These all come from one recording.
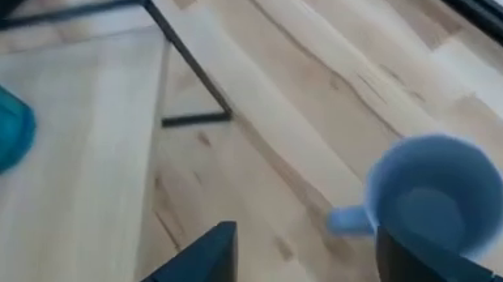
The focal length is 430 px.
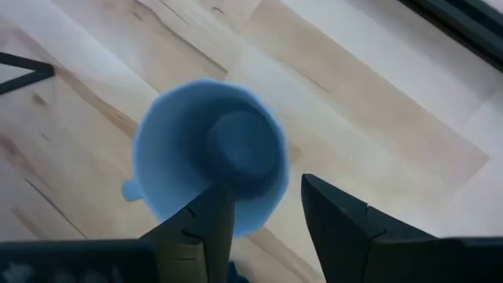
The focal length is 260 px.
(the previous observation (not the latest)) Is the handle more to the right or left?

right

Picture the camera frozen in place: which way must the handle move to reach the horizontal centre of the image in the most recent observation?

right

